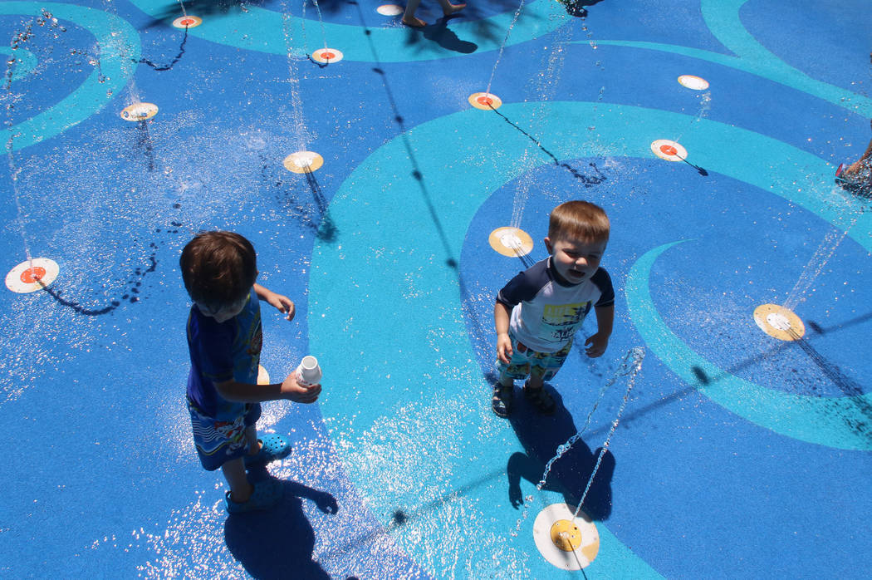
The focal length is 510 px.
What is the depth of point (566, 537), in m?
2.158
